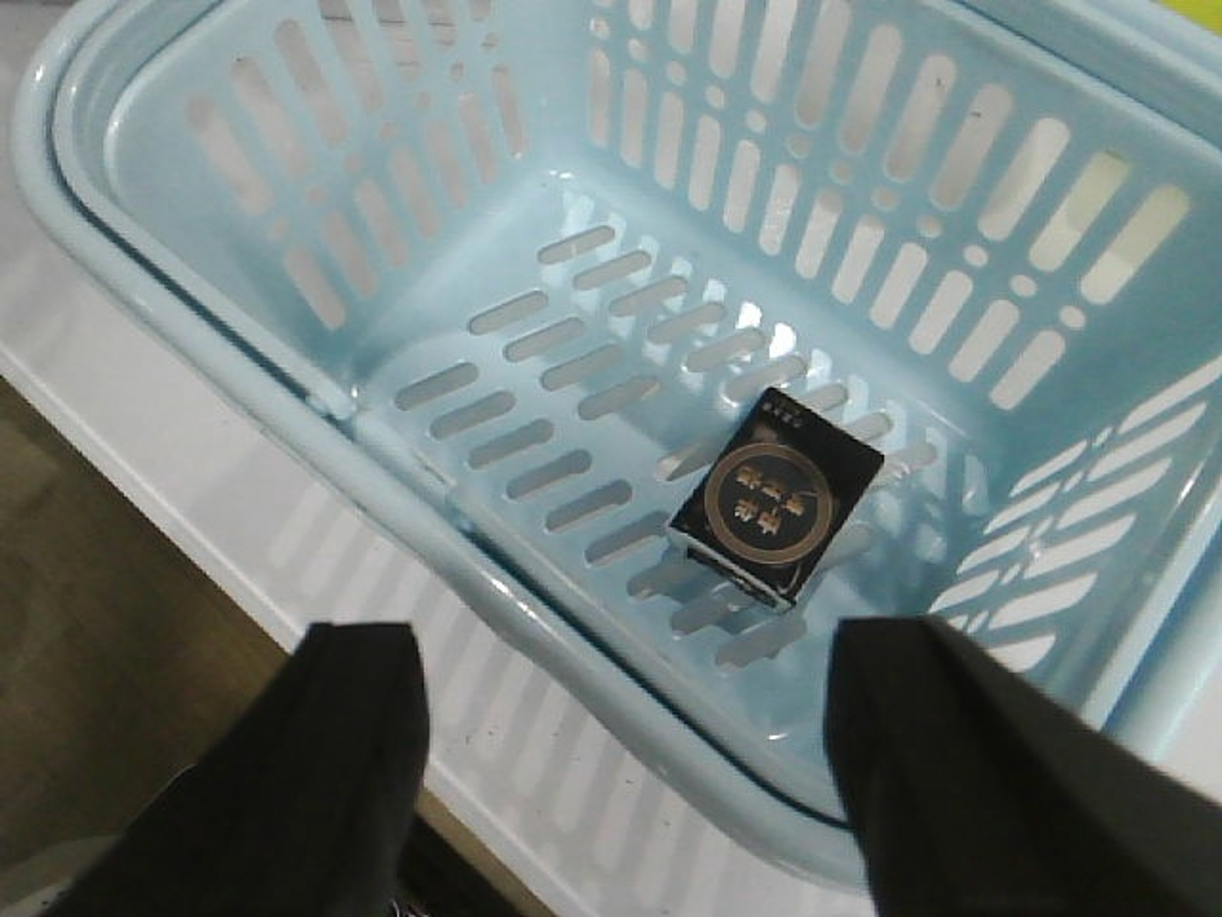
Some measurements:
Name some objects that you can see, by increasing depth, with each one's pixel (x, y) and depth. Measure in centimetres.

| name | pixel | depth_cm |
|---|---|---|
| small black box | [789, 478] | 36.4 |
| light blue plastic basket | [508, 276] | 43.3 |

